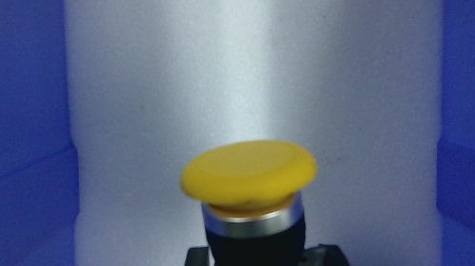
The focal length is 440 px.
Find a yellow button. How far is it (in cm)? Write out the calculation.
Position in the image: (248, 175)
Opposite edges: (181, 186), (316, 165)
Apparent size = √((316 - 181)² + (186 - 165)²) = 137 px
Actual size ≈ 4.3 cm
Distance from the camera = focal length × actual size / apparent size = 440 × 4.3 / 137 = 13.8 cm
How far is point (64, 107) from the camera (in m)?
0.206
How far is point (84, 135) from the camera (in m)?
0.212
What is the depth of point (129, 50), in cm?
20.9
